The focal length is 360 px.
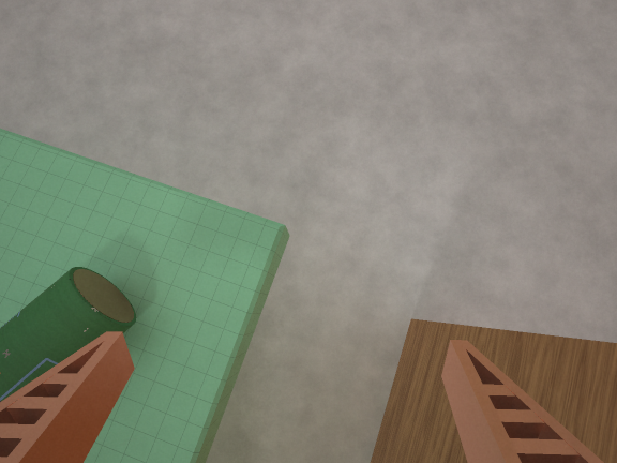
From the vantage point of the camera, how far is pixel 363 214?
797 millimetres

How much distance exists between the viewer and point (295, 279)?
0.773m

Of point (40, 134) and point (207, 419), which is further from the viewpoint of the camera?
point (40, 134)

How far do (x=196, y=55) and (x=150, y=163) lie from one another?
301 mm

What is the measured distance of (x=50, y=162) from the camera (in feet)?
0.595

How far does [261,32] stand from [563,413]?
0.962m

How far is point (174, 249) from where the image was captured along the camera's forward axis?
17.0cm

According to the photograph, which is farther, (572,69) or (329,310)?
(572,69)

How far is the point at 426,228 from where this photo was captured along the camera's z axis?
0.785 meters

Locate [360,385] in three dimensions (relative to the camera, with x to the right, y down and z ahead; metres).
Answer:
(0.106, 0.313, 0.722)

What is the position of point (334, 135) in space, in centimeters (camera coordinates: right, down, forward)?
(6.3, -22.6, 84.0)

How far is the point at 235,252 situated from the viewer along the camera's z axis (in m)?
0.168

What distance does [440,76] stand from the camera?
0.863 m

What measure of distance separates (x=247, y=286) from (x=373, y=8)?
97.7 cm

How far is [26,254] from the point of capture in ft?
0.564

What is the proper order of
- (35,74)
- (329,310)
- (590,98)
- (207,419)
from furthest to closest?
(35,74)
(590,98)
(329,310)
(207,419)

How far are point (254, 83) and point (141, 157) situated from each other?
32.1cm
